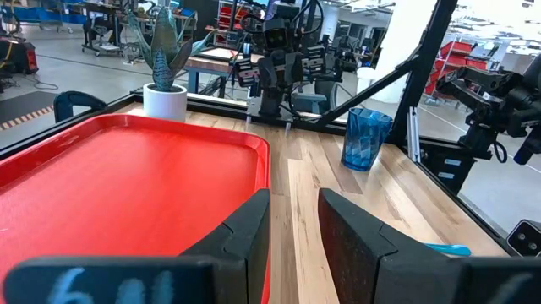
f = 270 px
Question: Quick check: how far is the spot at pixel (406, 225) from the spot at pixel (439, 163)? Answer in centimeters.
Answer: 41.8

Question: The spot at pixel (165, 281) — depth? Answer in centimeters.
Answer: 3.5

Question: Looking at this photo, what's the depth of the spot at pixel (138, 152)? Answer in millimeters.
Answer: 477

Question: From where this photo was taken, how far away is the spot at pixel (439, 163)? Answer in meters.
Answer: 0.737

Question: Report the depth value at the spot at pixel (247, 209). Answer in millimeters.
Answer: 84

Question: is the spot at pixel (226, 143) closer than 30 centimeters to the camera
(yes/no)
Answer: no

